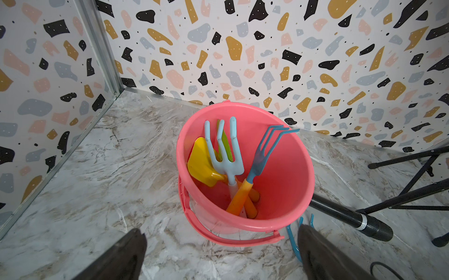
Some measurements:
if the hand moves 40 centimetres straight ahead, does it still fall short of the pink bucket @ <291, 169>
no
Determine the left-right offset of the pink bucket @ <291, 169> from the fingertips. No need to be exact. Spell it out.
twelve centimetres to the right
